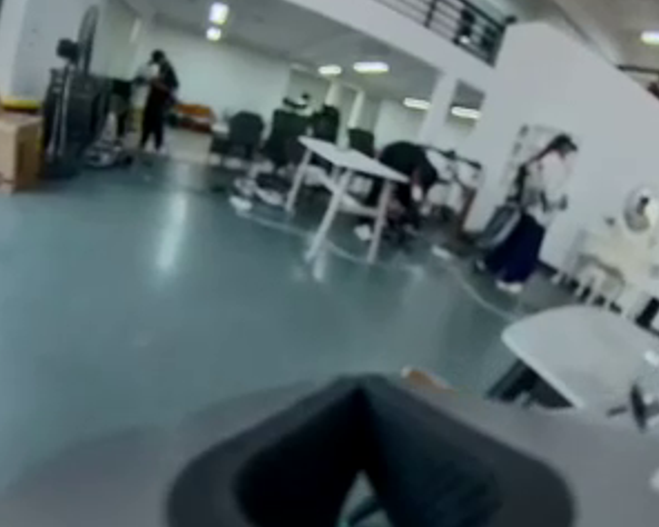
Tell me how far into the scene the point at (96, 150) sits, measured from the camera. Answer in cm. 285.3 cm from the camera.
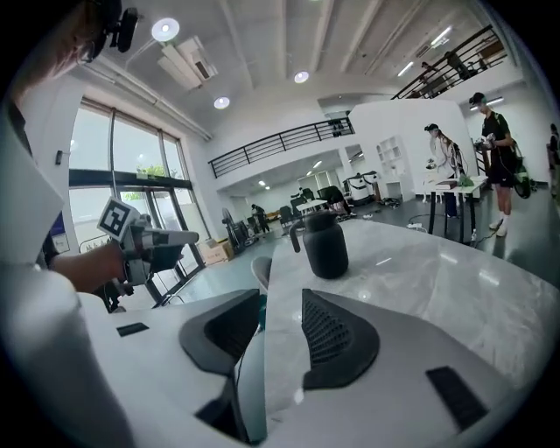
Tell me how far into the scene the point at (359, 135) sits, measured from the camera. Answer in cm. 406.5 cm from the camera.
